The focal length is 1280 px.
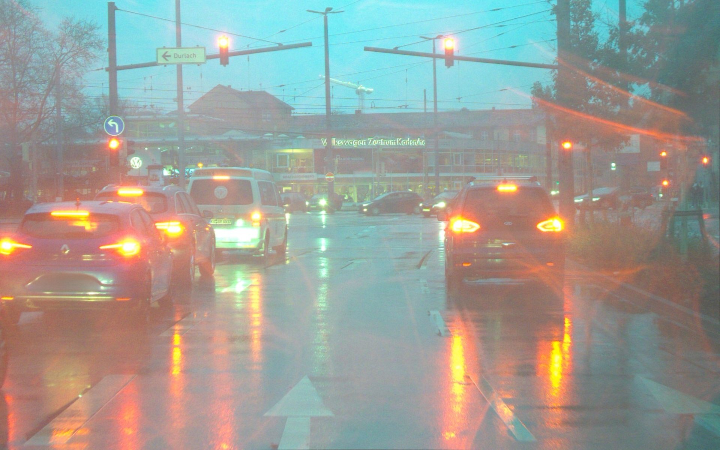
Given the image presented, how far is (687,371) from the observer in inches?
572

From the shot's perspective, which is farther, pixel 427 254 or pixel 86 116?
pixel 86 116

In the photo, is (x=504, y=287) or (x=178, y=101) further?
(x=178, y=101)

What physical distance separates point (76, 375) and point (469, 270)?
23.4ft

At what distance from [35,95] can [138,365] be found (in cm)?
2575

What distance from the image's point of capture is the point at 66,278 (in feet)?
46.6

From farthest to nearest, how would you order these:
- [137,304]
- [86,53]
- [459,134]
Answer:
1. [86,53]
2. [459,134]
3. [137,304]

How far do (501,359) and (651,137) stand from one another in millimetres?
5604

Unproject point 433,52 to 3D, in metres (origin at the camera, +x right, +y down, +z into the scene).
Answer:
(2.31, -5.10, 39.28)

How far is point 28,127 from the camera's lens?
38437 mm

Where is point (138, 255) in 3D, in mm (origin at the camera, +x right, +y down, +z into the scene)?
(-2455, 397, 14405)

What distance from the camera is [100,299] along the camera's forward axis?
14.2 meters

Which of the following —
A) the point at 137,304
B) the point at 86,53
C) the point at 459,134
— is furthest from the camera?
the point at 86,53

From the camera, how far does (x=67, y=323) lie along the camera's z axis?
14232 millimetres

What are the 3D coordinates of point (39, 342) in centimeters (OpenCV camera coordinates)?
(-349, 132, 1409)

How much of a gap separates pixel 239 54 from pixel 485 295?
2144cm

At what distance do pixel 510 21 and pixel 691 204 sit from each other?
294 centimetres

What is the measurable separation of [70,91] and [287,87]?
6542 millimetres

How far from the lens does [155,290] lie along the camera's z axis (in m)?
14.4

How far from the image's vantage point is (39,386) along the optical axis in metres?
14.2

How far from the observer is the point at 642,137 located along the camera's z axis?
14726 millimetres

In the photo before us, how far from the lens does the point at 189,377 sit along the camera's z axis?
1550 inches

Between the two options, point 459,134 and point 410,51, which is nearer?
point 459,134
